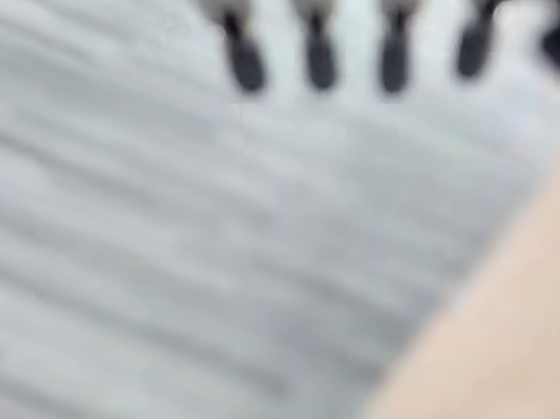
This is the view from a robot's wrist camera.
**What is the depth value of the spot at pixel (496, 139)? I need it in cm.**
111.6 cm

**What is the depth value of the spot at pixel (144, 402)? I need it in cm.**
55.5 cm

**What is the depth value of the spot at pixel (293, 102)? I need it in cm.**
103.0 cm

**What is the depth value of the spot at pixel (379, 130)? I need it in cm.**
103.7 cm

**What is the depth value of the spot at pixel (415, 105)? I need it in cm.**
113.9 cm

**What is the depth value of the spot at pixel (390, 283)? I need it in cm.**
75.5 cm

